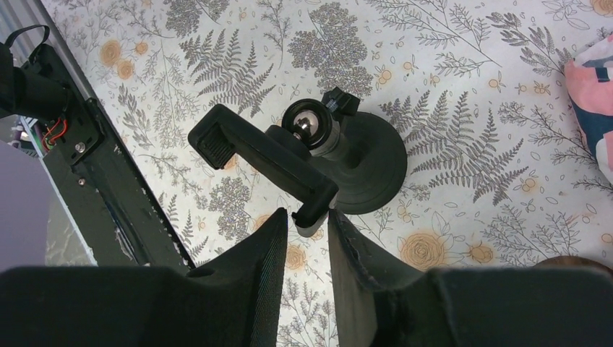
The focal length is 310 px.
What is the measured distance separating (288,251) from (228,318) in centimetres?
31.8

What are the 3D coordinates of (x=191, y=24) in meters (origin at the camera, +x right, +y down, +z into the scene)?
(-0.160, -0.209, 0.423)

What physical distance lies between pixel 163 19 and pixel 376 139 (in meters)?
0.350

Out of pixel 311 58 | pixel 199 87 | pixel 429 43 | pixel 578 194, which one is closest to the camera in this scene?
pixel 578 194

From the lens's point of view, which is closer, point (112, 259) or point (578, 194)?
point (578, 194)

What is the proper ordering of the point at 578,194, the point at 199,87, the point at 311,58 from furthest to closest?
the point at 199,87 → the point at 311,58 → the point at 578,194

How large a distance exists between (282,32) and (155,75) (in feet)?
0.629

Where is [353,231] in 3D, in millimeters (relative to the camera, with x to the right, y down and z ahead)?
(16, 19, 111)

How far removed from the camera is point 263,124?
384 mm

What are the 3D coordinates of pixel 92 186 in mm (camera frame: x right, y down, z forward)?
(-312, 13, 444)

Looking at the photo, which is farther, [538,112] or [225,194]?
[225,194]

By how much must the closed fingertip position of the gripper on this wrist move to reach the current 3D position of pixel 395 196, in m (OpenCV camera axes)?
(0.094, 0.002, 0.188)

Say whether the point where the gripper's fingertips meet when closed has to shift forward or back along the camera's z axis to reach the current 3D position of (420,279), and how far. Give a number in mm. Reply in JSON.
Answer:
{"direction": "back", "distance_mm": 113}

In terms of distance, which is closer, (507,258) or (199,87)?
(507,258)

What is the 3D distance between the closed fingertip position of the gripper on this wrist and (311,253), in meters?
0.219

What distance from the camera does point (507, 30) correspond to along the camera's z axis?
31.9 centimetres

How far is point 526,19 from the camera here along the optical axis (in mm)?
315

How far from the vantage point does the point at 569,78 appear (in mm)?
276

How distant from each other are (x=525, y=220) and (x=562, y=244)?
0.037 metres

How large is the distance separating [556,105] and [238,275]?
359 millimetres

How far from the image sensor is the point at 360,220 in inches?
13.59

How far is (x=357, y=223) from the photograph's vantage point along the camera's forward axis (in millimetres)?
346

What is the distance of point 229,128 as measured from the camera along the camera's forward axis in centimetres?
14.9

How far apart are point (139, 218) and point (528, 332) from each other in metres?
0.467

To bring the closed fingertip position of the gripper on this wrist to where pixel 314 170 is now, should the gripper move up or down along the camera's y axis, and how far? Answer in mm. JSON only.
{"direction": "up", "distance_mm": 21}

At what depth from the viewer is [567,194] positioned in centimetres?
29.5

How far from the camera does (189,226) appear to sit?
0.402 m
